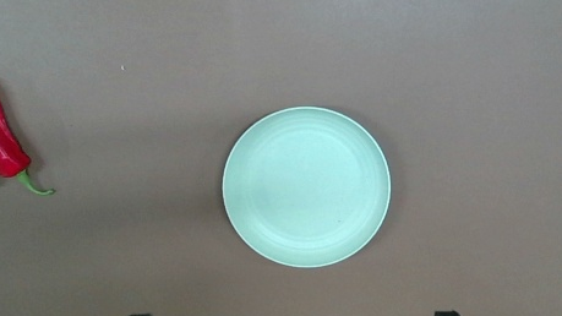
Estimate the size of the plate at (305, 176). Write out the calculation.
Real span ≈ 22.5 cm
Edge pixels: (223, 187), (389, 187)
Span in pixels = 389 − 223 = 166 px
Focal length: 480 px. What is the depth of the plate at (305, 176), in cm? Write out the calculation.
Depth = focal length × real span ÷ span in pixels = 480 × 22.5 ÷ 166 = 65.1 cm
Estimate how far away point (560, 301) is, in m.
0.711
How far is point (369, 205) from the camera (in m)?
0.654
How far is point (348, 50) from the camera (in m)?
0.621
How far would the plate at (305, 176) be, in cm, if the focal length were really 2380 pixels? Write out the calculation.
Depth = focal length × real span ÷ span in pixels = 2380 × 22.5 ÷ 166 = 322.6 cm
